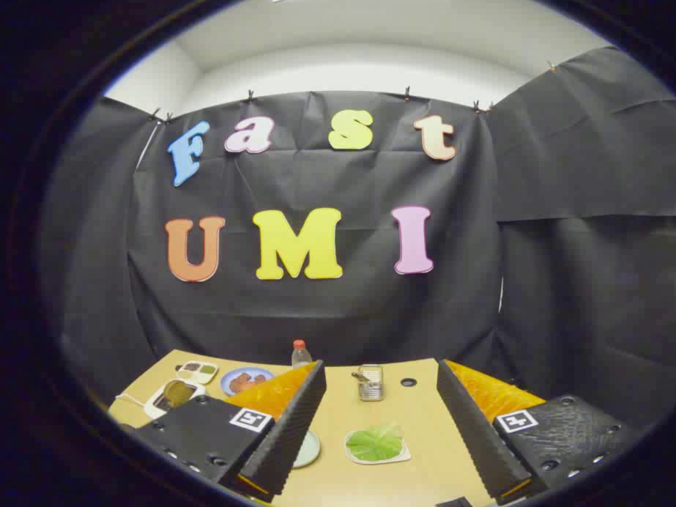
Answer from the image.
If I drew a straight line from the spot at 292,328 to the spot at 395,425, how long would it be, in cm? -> 60.3 centimetres
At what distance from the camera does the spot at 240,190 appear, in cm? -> 92.5 centimetres
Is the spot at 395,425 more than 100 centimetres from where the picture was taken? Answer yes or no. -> No
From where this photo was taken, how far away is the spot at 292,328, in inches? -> 36.4 inches
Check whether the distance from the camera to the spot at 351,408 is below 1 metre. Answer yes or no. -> Yes
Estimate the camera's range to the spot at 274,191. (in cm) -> 92.5 centimetres
